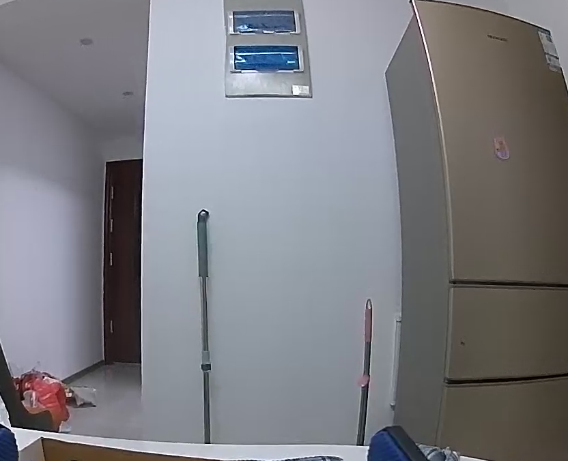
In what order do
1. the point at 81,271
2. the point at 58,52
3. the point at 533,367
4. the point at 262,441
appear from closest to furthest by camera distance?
the point at 533,367 < the point at 262,441 < the point at 58,52 < the point at 81,271

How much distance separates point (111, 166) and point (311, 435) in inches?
147.07

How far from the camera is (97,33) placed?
221.7 centimetres

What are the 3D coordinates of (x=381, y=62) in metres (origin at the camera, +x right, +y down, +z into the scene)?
(0.426, -0.694, 1.605)

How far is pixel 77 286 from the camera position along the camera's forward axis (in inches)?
137.42

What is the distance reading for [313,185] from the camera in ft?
5.029

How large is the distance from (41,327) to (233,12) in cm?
265.7

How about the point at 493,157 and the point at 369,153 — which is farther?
the point at 369,153

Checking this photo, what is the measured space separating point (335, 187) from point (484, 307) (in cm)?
71.4

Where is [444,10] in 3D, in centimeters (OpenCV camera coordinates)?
(51.7, -67.8, 109.1)

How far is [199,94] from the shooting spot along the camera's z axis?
5.143 feet

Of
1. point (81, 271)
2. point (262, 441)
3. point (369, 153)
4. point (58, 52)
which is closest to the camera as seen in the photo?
point (262, 441)

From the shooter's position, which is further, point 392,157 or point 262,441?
point 392,157

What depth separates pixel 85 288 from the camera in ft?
12.029

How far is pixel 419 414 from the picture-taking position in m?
1.151

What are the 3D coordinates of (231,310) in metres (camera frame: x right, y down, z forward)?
(-0.186, 0.284, 1.463)

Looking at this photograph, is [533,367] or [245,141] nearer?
[533,367]

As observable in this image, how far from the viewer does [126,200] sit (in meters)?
4.182

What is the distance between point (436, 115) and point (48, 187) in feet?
9.907

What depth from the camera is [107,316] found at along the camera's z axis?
4025 mm

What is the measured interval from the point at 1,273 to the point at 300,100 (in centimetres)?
219.4

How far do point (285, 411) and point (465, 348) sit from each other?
72.9 centimetres

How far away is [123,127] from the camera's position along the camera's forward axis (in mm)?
4066
